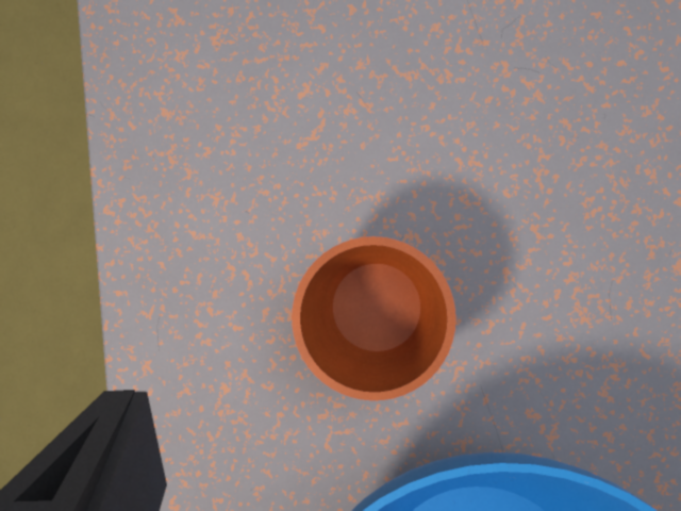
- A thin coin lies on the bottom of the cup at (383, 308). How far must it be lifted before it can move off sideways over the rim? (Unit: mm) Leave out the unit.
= 79
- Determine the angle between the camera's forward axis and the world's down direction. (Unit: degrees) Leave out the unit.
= 4
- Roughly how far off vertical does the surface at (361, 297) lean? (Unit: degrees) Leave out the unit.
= 90
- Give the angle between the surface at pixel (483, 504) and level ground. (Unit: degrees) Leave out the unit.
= 0
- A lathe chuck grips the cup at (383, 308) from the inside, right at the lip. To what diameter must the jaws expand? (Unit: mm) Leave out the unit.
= 79
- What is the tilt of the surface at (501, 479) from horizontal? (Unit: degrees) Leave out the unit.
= 56
